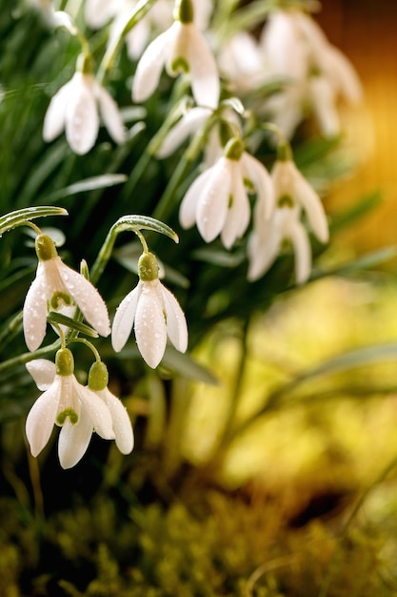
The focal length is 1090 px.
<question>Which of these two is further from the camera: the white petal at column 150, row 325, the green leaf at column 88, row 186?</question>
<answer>green leaf</answer>
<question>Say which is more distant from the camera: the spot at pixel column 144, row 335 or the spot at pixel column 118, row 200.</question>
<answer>spot at pixel column 118, row 200</answer>
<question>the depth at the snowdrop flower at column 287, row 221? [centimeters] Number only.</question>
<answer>27.2</answer>
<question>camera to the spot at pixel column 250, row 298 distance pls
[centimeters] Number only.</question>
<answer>32.0</answer>
